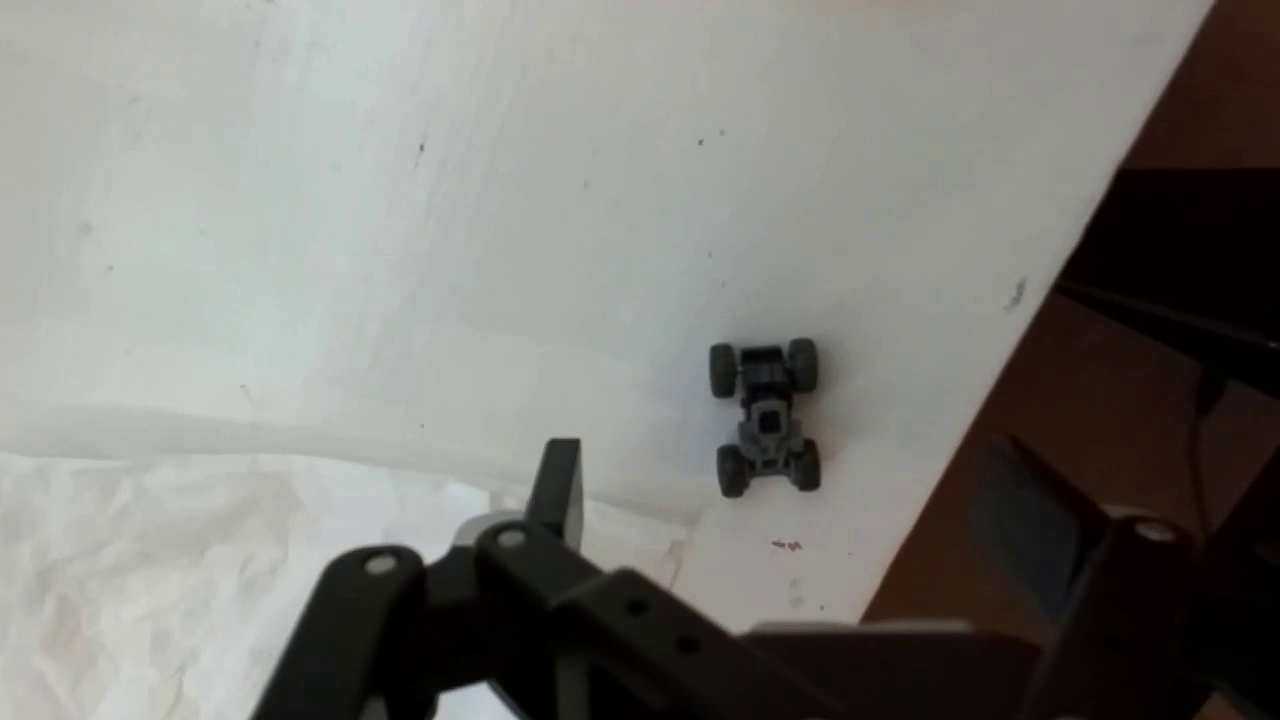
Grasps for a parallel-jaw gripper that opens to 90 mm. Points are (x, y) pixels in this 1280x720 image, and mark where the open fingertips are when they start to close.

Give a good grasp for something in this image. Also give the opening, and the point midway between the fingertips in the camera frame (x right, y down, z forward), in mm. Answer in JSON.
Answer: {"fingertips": [[667, 418], [859, 410]], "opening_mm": 46, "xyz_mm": [29, 12, 177]}

